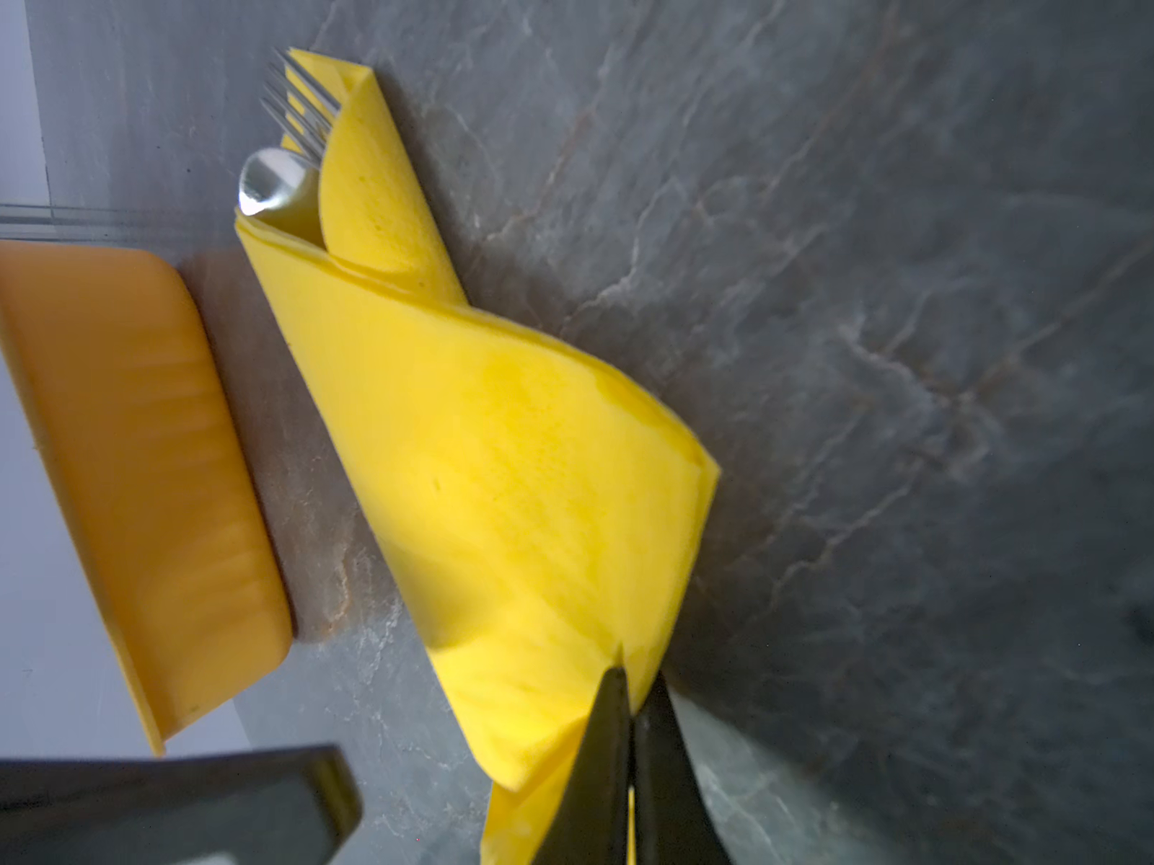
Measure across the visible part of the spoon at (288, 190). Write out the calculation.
Physical span ~ 1.9 cm
Edges: (273, 226), (303, 156)
Apparent span = sqrt((303 - 273)**2 + (226 - 156)**2) = 76 px
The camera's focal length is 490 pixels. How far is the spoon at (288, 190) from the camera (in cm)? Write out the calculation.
Distance from the camera = focal length * physical span / apparent span = 490 * 1.9 / 76 = 12.2 cm
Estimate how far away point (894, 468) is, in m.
0.064
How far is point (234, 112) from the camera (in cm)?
16.7
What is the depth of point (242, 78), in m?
0.157
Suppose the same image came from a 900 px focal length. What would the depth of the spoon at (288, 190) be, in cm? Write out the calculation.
Distance from the camera = focal length * physical span / apparent span = 900 * 1.9 / 76 = 22.5 cm
